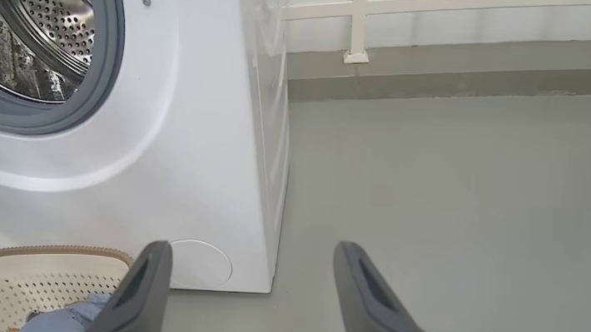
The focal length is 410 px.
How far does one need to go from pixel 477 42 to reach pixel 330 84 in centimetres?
47.1

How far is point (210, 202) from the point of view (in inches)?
19.79

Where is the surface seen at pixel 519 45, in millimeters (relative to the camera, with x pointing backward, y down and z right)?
(-1274, -341, 629)

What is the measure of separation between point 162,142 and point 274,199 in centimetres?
19.3

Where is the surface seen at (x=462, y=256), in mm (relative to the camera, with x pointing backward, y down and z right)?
(-679, 142, 257)

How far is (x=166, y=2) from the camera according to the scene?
388mm

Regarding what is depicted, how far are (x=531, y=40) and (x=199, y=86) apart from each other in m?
1.19

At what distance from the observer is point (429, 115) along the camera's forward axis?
1089 millimetres

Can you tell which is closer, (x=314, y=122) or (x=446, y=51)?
(x=314, y=122)

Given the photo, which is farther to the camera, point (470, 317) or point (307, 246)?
point (307, 246)

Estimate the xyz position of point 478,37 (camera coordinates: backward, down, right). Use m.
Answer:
(-1.292, -0.372, 0.522)

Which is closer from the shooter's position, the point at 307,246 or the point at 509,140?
the point at 307,246

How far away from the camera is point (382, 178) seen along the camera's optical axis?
2.833ft

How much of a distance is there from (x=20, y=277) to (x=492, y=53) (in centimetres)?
124.7

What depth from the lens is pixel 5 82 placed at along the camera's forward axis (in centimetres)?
51.5

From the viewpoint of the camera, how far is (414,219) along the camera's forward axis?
75.7 centimetres

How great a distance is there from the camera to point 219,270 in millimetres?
572

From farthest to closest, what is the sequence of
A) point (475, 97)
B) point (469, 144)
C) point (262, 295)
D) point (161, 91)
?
point (475, 97) > point (469, 144) > point (262, 295) > point (161, 91)

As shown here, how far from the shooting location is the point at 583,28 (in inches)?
49.74

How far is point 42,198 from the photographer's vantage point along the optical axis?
519mm

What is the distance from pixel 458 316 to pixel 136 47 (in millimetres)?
531

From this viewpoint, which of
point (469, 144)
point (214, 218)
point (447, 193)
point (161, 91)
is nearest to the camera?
point (161, 91)

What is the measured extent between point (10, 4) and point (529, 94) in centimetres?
117.0
